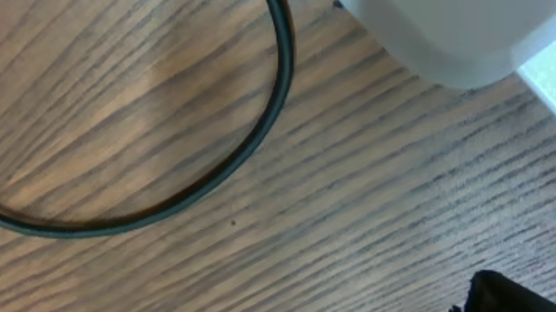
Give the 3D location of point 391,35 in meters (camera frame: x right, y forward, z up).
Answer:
(0.020, 0.093, 0.022)

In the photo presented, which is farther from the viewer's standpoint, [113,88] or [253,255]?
[253,255]

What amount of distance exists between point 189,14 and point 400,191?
8.8 centimetres

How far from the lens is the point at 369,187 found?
172mm

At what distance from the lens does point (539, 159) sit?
161mm

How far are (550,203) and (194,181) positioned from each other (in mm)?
114

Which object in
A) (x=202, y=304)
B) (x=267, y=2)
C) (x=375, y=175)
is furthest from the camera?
(x=202, y=304)

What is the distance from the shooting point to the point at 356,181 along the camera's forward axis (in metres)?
0.171

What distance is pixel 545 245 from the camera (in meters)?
0.174

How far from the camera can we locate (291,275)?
191mm

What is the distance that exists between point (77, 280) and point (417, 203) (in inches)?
5.35

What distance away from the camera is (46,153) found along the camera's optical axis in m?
0.180

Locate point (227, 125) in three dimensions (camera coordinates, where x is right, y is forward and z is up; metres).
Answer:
(-0.017, 0.167, 0.010)

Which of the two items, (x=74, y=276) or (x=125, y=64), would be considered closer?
(x=125, y=64)

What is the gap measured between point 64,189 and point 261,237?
7.6 cm

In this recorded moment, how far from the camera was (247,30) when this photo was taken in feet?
0.499

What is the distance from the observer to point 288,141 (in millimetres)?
167

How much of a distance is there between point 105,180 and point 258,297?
72 mm

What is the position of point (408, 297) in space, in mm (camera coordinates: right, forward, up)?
(45, 189, -49)

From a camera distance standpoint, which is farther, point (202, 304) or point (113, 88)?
point (202, 304)

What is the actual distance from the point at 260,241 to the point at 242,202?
0.055 feet

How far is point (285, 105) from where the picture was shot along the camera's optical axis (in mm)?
162

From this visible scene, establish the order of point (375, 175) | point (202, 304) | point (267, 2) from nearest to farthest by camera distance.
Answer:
point (267, 2) < point (375, 175) < point (202, 304)
